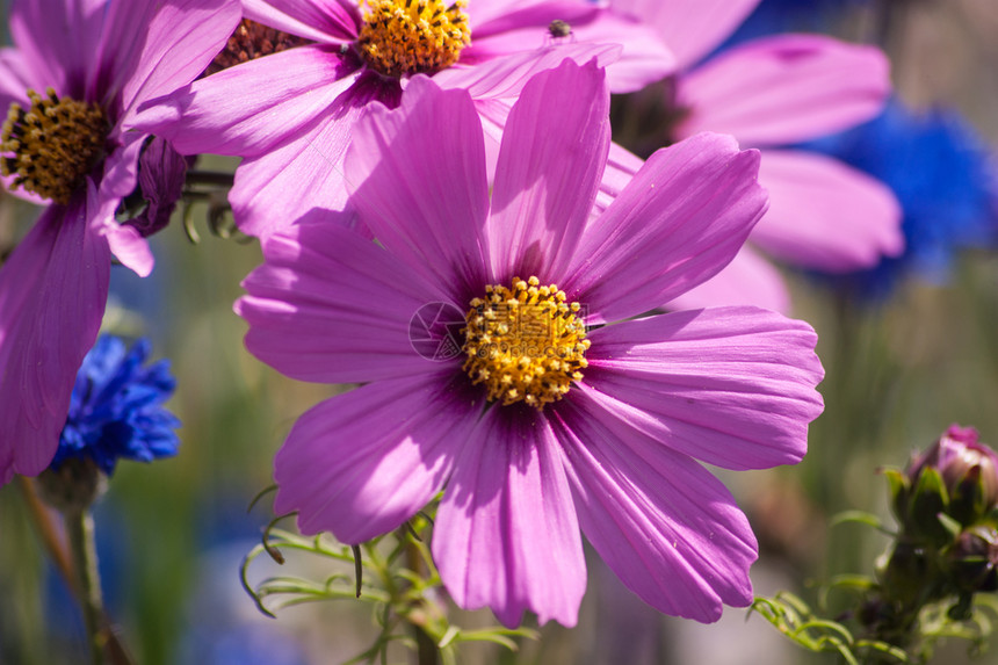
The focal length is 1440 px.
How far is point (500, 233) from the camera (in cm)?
18.5
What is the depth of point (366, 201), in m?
0.17
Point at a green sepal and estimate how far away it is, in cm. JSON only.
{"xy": [928, 507], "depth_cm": 19.7}
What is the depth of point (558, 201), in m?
0.18
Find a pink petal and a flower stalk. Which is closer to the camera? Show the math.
Pink petal: pixel (710, 382), depth ≈ 17.9 cm
Flower stalk: pixel (87, 579), depth ≈ 20.4 cm
Comparison: 17.9 < 20.4
Closer: pink petal
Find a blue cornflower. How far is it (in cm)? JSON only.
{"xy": [120, 407], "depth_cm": 20.7}
